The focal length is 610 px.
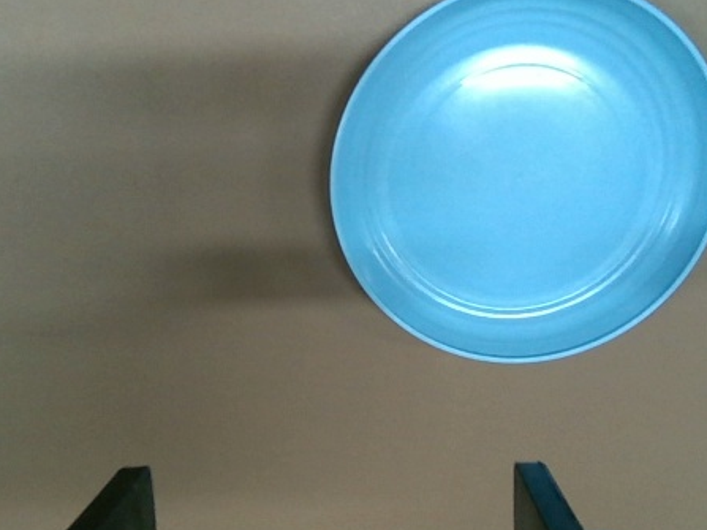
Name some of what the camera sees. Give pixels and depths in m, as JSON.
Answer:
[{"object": "blue plate", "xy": [530, 168], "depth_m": 0.315}]

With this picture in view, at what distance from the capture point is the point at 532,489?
0.132 m

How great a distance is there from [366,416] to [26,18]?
285 mm

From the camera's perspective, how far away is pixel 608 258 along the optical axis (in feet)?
1.079

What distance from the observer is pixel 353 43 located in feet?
0.991

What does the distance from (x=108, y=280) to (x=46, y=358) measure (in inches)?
2.63

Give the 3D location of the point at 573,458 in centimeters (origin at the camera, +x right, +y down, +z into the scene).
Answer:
(13.9, 12.2, 38.3)

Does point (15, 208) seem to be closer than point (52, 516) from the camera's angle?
Yes

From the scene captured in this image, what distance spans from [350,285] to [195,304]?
90 mm

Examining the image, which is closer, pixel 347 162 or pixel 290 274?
pixel 347 162

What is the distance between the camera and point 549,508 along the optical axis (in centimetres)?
12.4

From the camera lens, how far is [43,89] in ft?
1.037

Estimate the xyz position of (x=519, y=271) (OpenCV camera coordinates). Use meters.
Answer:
(0.092, 0.003, 0.334)

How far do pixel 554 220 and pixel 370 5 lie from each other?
0.479 ft

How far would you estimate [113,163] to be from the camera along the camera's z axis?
1.078 ft

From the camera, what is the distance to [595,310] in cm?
33.2

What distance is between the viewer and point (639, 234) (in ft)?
1.057
